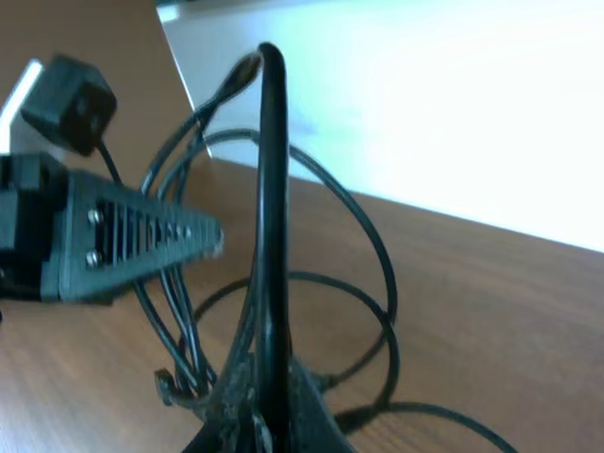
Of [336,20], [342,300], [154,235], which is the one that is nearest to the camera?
[154,235]

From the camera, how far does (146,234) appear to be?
0.208m

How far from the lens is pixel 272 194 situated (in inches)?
3.37

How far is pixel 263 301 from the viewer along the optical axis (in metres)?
0.081

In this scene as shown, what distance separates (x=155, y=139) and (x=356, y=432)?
83.6 centimetres

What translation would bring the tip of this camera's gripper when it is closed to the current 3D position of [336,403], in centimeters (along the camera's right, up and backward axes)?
(4.7, -17.6, -39.4)

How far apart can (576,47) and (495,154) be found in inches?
6.79

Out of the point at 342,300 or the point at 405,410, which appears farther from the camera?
the point at 342,300

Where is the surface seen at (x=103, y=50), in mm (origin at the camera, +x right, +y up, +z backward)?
(-438, 388, -871)

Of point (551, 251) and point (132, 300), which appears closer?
point (551, 251)

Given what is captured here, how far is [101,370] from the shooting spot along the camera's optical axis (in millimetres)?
590

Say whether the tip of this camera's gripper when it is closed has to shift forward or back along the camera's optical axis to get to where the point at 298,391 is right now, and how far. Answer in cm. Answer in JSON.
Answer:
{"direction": "back", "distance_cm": 2.1}

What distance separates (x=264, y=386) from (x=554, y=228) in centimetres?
68.3

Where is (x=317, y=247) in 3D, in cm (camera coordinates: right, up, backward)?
(2.7, -3.7, -73.5)

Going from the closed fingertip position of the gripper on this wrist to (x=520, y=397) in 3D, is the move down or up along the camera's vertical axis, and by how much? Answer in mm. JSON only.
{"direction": "down", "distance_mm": 151}

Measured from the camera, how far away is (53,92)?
0.680 feet

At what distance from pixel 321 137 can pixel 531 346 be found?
529 millimetres

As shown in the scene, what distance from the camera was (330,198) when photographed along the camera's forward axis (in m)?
0.856

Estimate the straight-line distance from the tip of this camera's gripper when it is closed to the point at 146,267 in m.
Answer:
0.132

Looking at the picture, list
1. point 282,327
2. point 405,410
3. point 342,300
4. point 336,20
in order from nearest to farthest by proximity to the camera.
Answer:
point 282,327, point 405,410, point 342,300, point 336,20

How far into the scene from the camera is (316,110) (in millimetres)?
815

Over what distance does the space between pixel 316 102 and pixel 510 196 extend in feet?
1.265

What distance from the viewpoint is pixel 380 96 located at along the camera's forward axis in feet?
2.314

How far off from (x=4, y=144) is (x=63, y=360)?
1.777 ft

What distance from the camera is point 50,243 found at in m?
0.190

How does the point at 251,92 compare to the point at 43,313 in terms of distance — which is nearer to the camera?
the point at 43,313

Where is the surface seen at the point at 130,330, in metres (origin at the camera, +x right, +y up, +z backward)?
(-0.280, -0.169, -0.649)
